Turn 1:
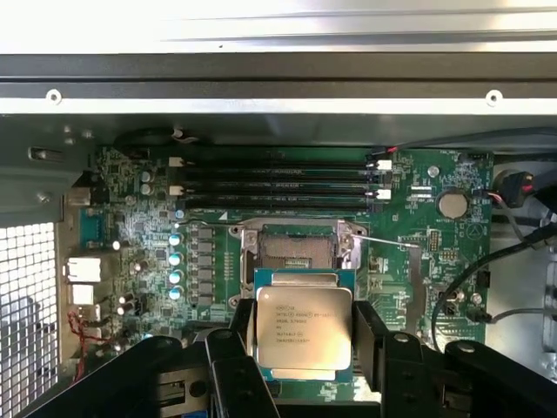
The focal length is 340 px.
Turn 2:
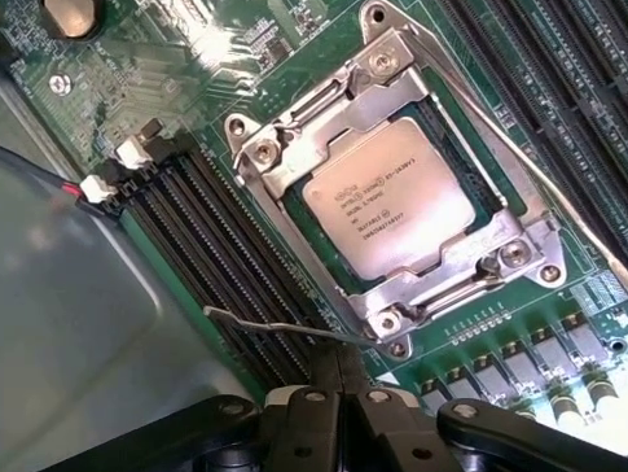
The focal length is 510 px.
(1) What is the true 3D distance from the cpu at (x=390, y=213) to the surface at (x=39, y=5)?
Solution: 14.0cm
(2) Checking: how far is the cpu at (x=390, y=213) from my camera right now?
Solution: 16.1cm
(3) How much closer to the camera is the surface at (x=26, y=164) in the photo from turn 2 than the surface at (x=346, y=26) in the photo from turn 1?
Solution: 9.8cm
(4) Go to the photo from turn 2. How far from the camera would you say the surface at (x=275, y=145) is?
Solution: 16.5cm
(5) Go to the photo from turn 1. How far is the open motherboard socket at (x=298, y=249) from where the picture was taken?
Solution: 25.7cm
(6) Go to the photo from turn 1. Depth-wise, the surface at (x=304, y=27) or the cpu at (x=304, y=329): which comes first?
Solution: the cpu at (x=304, y=329)
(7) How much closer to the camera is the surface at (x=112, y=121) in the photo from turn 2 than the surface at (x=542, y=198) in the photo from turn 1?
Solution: 7.8cm
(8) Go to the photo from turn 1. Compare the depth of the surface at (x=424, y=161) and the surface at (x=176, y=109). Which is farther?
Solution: the surface at (x=424, y=161)
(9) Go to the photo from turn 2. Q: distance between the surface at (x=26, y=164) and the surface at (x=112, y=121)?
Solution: 3.3cm
